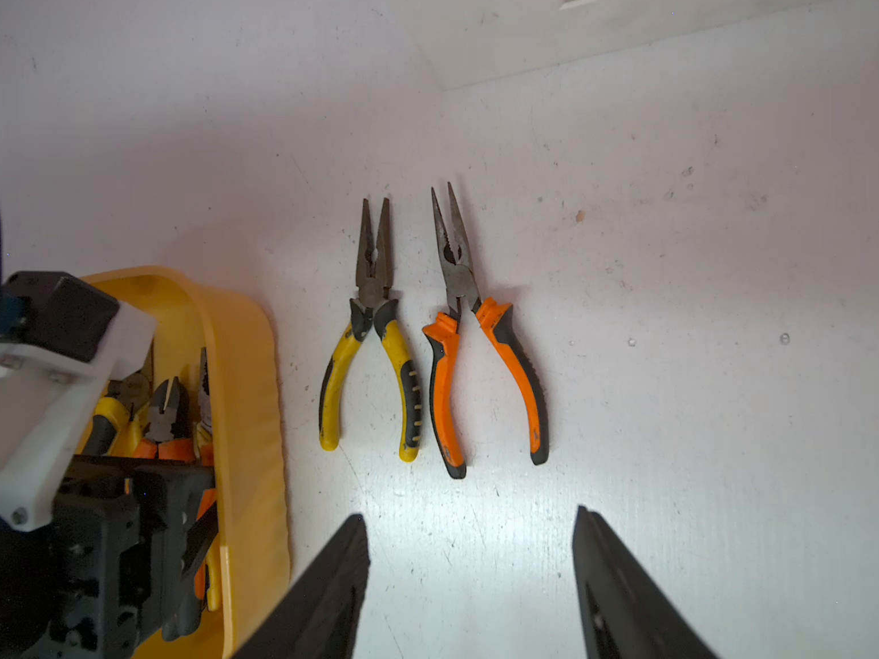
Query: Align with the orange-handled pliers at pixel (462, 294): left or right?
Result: left
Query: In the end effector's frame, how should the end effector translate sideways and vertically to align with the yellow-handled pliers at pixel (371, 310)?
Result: 3.0 inches to the left, 1.0 inches down
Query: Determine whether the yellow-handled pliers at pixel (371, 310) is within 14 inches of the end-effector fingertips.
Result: yep
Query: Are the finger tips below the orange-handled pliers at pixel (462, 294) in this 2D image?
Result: yep
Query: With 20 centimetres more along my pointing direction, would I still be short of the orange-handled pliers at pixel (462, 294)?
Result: nope
